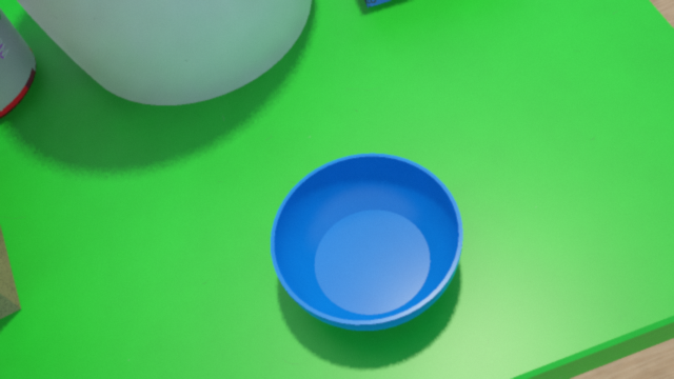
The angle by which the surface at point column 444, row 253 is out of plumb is 37 degrees.
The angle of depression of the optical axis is 57 degrees.
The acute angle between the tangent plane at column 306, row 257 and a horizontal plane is 44 degrees.
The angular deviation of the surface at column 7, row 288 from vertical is 0 degrees.
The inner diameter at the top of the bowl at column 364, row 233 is 7.9 cm.
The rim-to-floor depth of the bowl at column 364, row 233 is 2.6 cm.
